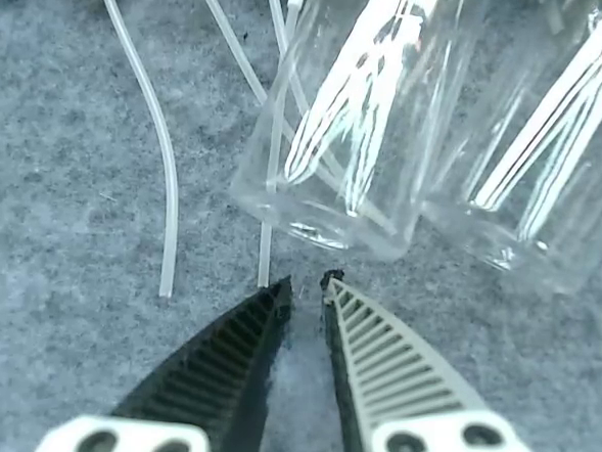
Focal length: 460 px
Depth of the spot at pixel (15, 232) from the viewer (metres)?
I'd estimate 0.145 metres.

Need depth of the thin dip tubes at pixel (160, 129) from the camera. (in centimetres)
Maybe 14.1 centimetres.

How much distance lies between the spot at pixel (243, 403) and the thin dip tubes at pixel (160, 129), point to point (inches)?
Estimated: 3.4 inches.

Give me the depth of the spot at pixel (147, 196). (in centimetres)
14.1 centimetres, roughly.

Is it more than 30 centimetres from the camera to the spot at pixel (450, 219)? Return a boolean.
False

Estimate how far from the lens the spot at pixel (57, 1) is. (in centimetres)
Looks like 14.8 centimetres.

